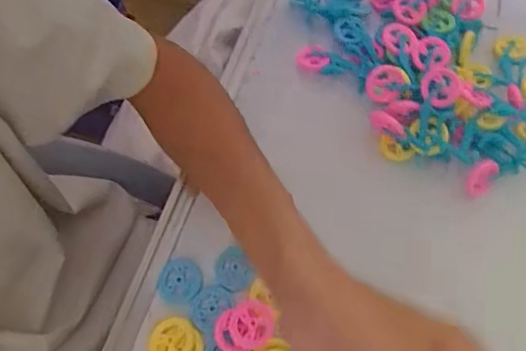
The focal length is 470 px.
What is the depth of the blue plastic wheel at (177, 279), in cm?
33.0
